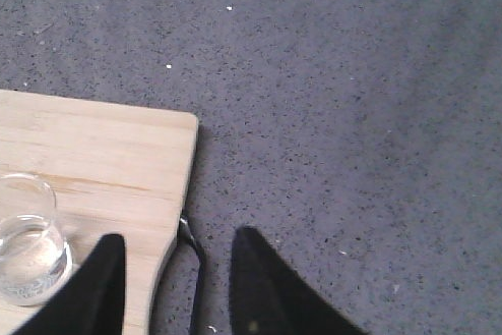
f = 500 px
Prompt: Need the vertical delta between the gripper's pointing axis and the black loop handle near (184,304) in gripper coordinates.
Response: Down by 12.4 cm.

